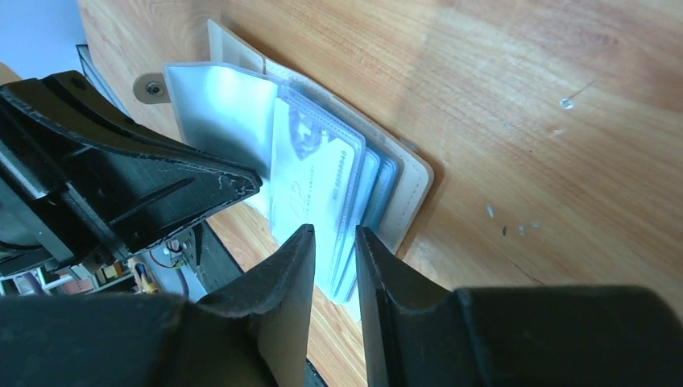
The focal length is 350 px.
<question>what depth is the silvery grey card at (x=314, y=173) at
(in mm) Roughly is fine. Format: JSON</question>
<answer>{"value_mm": 156}</answer>
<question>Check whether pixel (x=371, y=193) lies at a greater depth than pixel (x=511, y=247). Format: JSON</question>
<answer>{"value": true}</answer>
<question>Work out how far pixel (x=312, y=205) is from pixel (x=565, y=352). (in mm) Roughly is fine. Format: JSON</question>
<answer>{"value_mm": 140}</answer>
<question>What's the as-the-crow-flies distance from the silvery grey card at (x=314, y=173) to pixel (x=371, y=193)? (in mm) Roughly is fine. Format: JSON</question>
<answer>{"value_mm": 31}</answer>
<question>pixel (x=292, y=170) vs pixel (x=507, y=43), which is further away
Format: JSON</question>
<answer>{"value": "pixel (x=292, y=170)"}</answer>
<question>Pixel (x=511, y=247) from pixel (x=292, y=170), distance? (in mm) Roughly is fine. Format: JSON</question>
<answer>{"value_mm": 102}</answer>
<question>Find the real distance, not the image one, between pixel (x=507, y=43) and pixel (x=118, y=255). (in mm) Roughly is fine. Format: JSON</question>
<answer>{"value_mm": 206}</answer>
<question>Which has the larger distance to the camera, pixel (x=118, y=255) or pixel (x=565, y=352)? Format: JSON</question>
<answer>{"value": "pixel (x=118, y=255)"}</answer>
